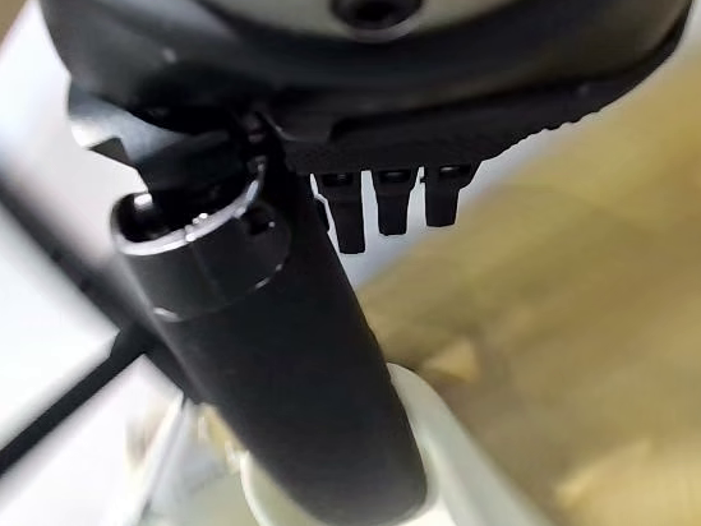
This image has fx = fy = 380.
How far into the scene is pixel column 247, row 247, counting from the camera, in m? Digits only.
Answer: 0.061
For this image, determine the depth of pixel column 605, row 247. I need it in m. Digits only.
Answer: 0.223
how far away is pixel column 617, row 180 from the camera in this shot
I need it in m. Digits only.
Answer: 0.214
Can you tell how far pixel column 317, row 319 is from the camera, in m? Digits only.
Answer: 0.072
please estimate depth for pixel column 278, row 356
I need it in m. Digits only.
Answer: 0.072
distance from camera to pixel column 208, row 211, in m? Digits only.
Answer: 0.062
